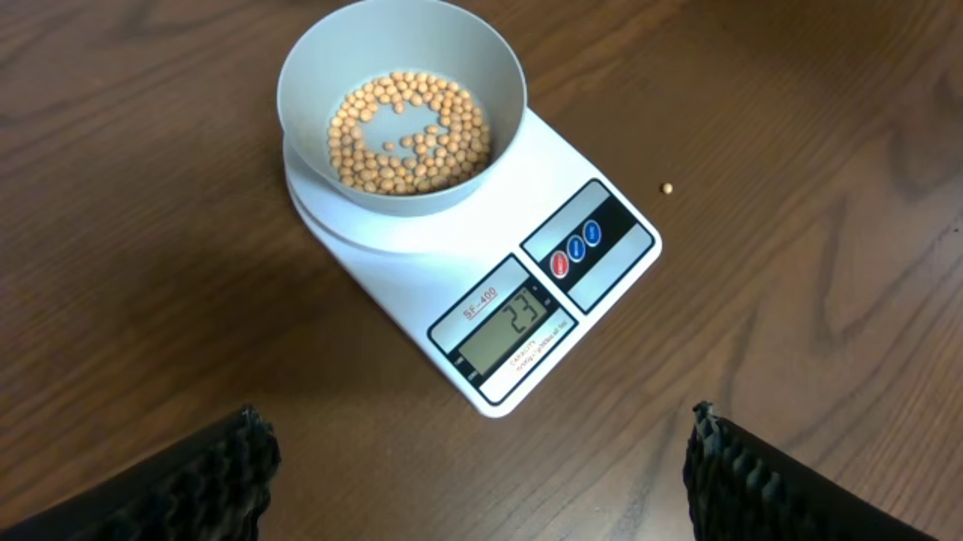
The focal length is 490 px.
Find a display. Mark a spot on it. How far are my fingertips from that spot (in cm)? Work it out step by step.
Where the fingertips would meet: pixel (480, 443), depth ≈ 9.5 cm
Display: pixel (516, 317), depth ≈ 27.1 cm
Forward = object depth - fingertip depth = 27.1 - 9.5 = 17.6 cm
Right of the fingertips ≈ 1.8 cm
Down from the fingertips ≈ -0.8 cm
Distance = sqrt(forward^2 + right^2 + down^2) = sqrt(17.6^2 + 1.8^2 + (-0.8)^2) = 17.7 cm
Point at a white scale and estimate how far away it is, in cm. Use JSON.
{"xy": [497, 275], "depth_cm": 27.5}
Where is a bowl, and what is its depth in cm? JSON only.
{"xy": [379, 38], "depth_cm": 26.8}
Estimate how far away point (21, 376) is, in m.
0.257
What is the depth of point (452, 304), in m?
0.267
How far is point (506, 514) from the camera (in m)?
0.254
